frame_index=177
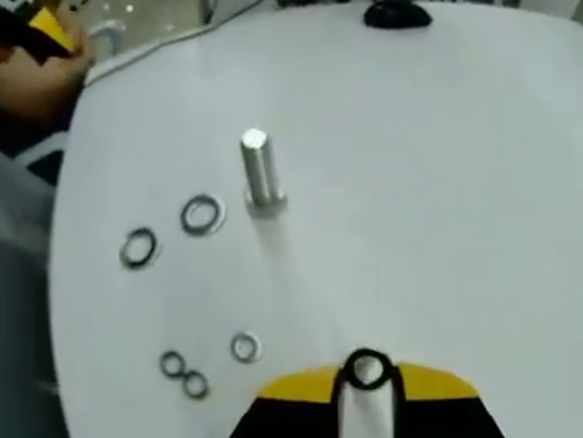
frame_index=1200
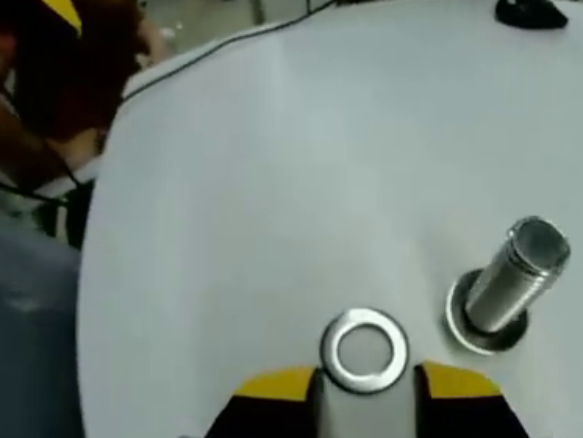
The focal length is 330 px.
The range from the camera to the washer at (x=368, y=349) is 12.5 cm.
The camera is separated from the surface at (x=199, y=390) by 13.1 cm.
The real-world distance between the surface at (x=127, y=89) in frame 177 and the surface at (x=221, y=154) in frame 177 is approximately 19.8 cm.
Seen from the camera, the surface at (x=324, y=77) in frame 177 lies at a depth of 34.3 cm.
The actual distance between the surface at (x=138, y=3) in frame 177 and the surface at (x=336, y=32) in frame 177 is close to 351.8 cm.
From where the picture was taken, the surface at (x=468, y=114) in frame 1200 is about 18.9 cm away.
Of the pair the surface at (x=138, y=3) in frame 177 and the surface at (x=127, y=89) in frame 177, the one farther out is the surface at (x=138, y=3) in frame 177.
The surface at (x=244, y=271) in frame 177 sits 22.5 cm from the camera.
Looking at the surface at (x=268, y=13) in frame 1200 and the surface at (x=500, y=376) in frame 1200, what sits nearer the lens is the surface at (x=500, y=376) in frame 1200.
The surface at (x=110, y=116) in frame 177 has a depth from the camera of 33.7 cm.
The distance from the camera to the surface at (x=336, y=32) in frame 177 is 40.7 cm.
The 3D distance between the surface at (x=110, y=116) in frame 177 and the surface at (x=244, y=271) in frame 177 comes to 26.6 cm.
